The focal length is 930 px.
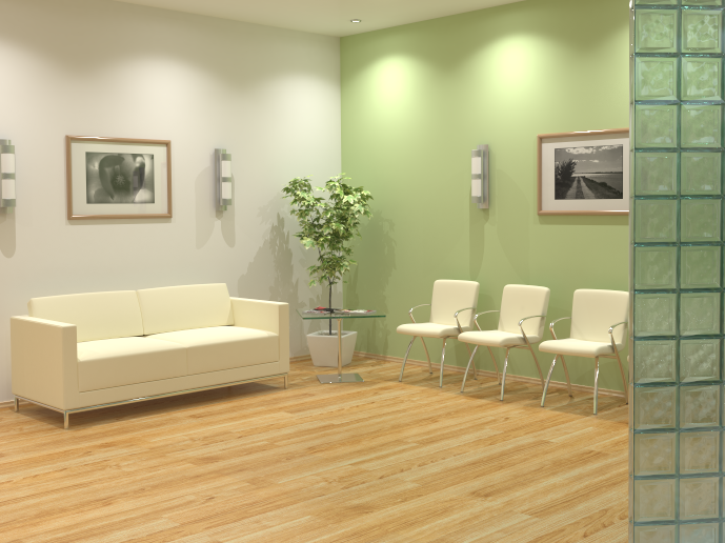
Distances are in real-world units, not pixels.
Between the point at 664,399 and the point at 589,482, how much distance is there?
146cm

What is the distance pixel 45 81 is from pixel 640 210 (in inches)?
212

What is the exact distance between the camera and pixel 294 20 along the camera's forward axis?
8860mm

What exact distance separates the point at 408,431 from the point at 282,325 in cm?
193

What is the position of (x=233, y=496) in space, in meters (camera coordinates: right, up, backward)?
(-0.71, -1.22, -5.13)

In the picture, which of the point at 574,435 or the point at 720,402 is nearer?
the point at 720,402

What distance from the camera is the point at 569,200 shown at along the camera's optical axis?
7.84 metres

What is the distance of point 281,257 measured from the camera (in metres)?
9.35

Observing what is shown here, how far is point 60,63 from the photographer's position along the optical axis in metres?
7.64

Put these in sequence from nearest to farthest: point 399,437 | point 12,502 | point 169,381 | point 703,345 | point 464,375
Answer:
point 703,345 < point 12,502 < point 399,437 < point 169,381 < point 464,375

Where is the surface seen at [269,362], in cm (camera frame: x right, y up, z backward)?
(-79, -77, -799)

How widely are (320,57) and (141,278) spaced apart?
3035mm

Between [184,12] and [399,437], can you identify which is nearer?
[399,437]

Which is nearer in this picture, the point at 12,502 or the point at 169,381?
the point at 12,502

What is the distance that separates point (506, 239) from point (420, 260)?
3.53 ft

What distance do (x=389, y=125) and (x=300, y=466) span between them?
4.52 m

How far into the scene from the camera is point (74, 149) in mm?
7763

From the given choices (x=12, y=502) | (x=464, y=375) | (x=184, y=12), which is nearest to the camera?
(x=12, y=502)

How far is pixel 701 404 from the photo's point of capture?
4.01 metres

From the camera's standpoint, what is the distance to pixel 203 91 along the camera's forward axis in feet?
28.3

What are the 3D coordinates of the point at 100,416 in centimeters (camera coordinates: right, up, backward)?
(-198, -109, -713)

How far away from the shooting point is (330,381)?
8.36 metres

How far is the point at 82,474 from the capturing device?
18.3ft
